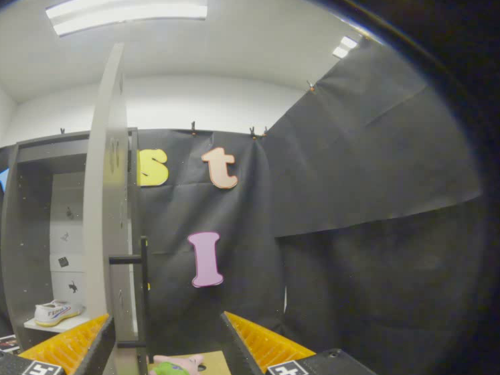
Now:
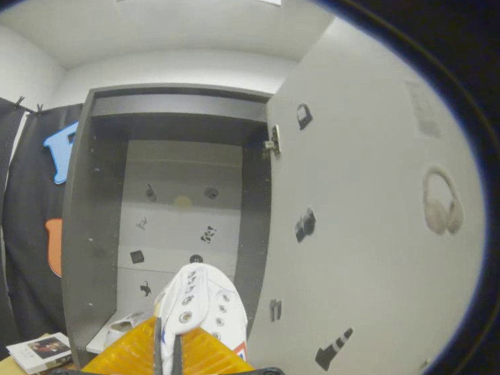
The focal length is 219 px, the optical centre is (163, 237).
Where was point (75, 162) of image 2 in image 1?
[8, 196]
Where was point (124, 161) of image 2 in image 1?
[49, 191]
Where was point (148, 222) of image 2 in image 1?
[69, 235]
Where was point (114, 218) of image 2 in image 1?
[44, 234]
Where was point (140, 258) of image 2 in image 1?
[66, 263]
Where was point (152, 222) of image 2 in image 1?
[72, 235]
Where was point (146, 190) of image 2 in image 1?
[66, 211]
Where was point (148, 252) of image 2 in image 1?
[71, 258]
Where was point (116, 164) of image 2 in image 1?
[42, 194]
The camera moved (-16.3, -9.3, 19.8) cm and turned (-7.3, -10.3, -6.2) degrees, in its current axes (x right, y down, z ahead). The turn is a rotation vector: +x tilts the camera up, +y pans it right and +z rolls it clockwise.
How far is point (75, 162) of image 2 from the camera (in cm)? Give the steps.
Match in image 1: (8, 196)
Lens distortion: too large to triangulate
Estimated depth ≈ 33.8 cm
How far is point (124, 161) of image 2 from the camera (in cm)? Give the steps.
Match in image 1: (49, 191)
Lens distortion: too large to triangulate
Estimated depth ≈ 61.4 cm
